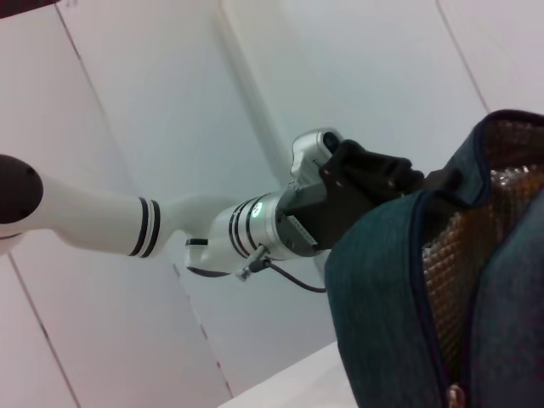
1. Could you estimate how far the surface at (461, 63) is from the camera? Use m. Just the number.
0.70
2. Distance from camera to the surface at (98, 269) minus distance to the surface at (410, 17): what is it? Use m. Just the number.
0.73
3. Measure the surface at (98, 269) to the surface at (69, 125), straight line. Use m. Just the number.
0.42
4. Say whether the surface at (229, 140) is located less than 3.6 meters from the camera that shot this. Write 1 for yes and 0 for no.
1
5. Estimate depth: the surface at (124, 259). Use m. Just the number.
1.49
6. I need to know if the surface at (69, 125) is closer than 2 meters to the camera. Write 1 for yes and 0 for no.
1
7. How far does the camera sit from the surface at (40, 93)? Use m. Just the number.
1.45
